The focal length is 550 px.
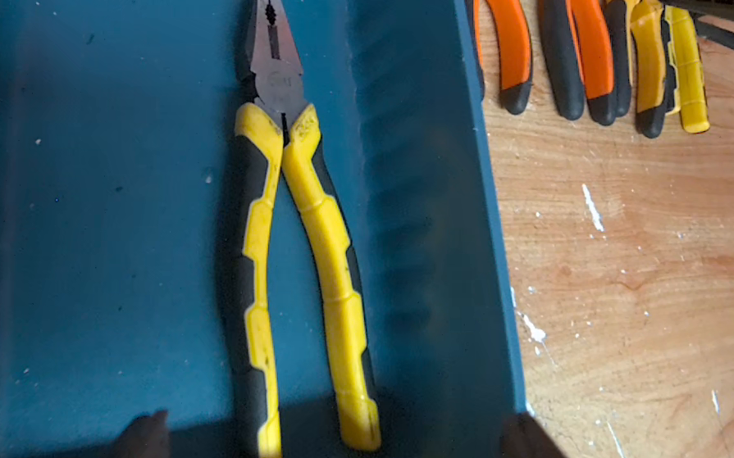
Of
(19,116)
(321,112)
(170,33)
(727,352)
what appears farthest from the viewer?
(727,352)

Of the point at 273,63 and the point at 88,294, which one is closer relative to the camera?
the point at 88,294

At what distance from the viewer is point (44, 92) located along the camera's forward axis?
17.3 cm

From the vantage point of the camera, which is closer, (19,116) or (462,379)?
(19,116)

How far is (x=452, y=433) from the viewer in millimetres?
212

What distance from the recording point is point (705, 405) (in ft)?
1.22

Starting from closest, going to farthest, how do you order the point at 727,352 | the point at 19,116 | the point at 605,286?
1. the point at 19,116
2. the point at 605,286
3. the point at 727,352

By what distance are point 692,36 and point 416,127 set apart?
30.9cm

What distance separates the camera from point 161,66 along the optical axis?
0.20 metres

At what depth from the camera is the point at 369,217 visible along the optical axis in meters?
0.24

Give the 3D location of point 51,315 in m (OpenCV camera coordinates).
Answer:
(-0.098, 0.024, 0.170)

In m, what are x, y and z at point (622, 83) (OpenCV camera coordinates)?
(0.163, -0.090, 0.358)

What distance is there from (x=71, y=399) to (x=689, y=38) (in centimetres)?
44.8

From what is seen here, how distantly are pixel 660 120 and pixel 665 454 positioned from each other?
0.619 feet

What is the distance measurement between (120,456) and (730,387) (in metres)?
0.41

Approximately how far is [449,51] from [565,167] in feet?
0.51

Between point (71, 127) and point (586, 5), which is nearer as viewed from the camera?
point (71, 127)

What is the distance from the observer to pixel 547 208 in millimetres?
318

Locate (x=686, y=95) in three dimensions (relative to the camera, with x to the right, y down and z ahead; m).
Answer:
(0.234, -0.095, 0.416)

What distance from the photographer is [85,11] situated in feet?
0.60

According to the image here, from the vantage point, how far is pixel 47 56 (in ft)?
0.57

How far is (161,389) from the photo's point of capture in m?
0.19

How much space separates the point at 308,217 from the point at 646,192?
26.5 centimetres
